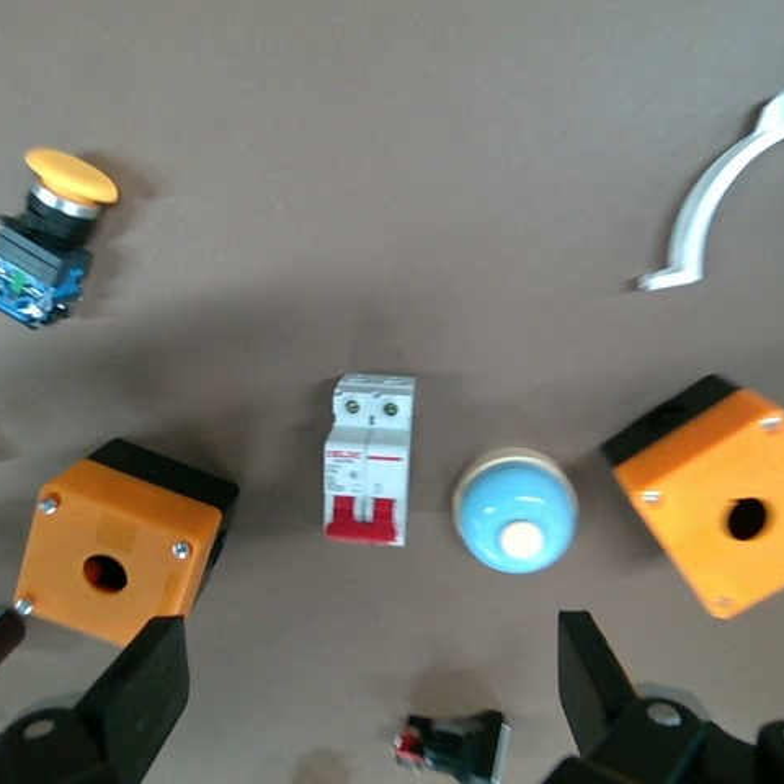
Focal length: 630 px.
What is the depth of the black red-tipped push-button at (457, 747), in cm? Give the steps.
True size ≈ 6.5 cm
Edge pixels: (394, 747), (505, 747)
Size in the image = 505 − 394 = 111 px
Distance from the camera = focal length × true size / size in the image = 630 × 6.5 / 111 = 36.9 cm
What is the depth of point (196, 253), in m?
0.316
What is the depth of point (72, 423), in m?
0.345
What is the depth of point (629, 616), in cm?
36.3
